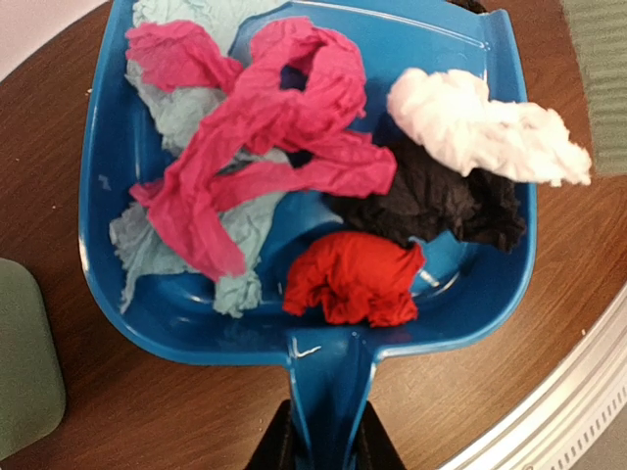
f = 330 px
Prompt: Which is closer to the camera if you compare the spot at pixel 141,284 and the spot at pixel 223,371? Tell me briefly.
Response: The spot at pixel 141,284, I think.

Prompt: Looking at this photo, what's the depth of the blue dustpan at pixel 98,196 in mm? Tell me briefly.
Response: It's roughly 63 millimeters from the lens.

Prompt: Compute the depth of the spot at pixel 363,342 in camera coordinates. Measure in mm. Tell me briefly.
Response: 74 millimeters from the camera.

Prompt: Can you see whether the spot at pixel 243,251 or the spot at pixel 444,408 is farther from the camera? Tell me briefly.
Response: Farther: the spot at pixel 444,408

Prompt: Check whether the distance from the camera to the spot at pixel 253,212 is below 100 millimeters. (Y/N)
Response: Y

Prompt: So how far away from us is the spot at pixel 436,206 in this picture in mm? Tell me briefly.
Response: 74 millimeters, roughly.

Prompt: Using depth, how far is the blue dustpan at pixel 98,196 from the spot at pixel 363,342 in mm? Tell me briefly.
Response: Around 71 millimeters, point to point.

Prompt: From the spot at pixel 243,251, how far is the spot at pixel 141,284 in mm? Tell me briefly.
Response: Best guess: 29 millimeters.

